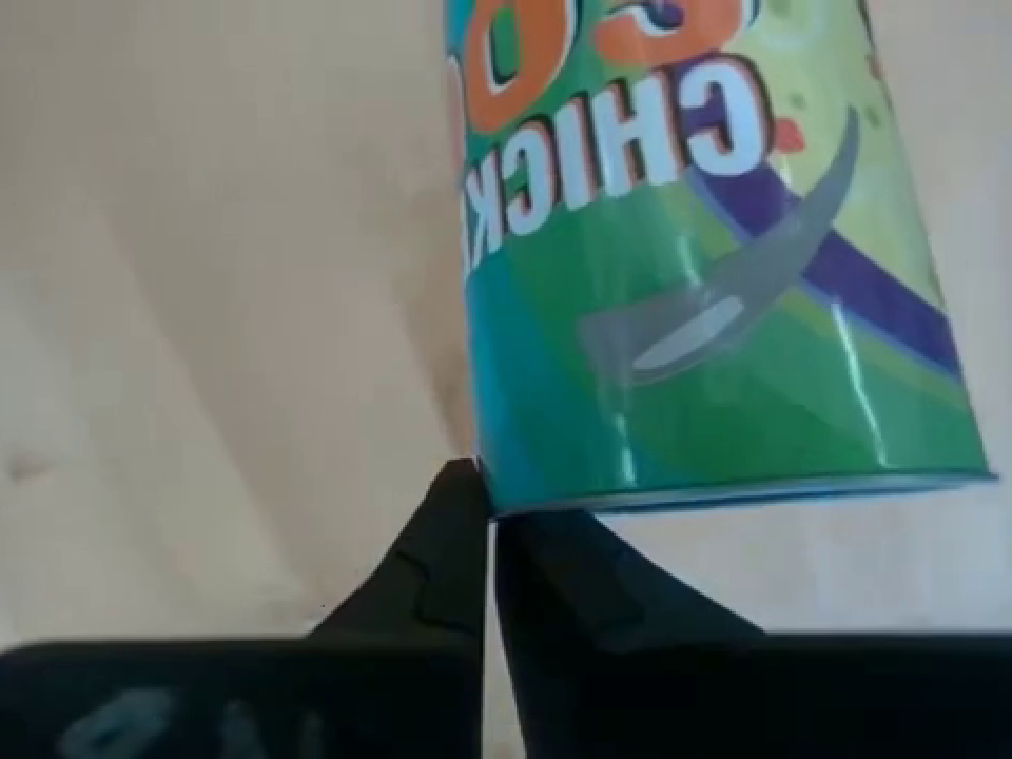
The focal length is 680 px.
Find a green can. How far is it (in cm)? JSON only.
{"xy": [713, 346], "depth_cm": 6.9}
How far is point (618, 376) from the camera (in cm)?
7.2
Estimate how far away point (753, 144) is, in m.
0.070
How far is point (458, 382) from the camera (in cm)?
28.7
